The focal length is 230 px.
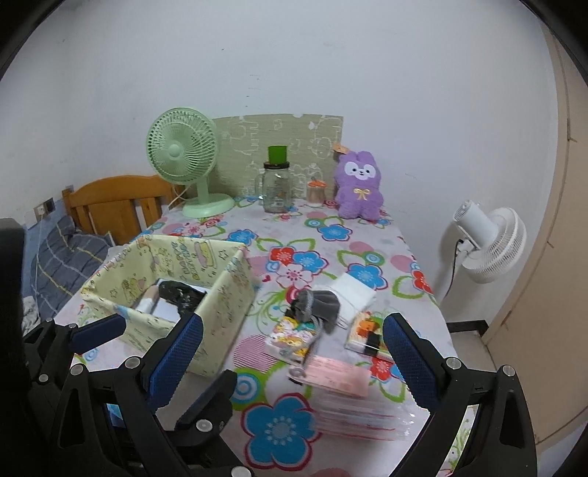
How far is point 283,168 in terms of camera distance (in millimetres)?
576

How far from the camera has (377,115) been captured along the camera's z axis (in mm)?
573

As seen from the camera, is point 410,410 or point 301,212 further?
point 301,212

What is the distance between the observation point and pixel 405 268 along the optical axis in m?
0.411

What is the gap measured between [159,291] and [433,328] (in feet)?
1.374

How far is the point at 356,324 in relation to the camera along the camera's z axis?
27.0cm

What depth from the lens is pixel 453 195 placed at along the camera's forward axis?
0.657m

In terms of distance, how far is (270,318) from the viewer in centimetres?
31.2

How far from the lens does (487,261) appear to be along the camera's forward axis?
0.503 metres

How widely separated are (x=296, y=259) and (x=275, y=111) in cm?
48.5

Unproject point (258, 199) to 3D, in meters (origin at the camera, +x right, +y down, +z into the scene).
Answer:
(-0.114, -0.174, 0.742)

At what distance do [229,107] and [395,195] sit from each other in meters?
0.629

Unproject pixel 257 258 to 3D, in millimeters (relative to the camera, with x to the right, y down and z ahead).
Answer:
(-68, 14, 440)

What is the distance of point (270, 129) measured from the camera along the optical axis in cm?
64.1

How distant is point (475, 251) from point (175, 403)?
85.6 centimetres

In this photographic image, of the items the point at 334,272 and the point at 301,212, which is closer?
the point at 334,272

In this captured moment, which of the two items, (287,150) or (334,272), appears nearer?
(334,272)
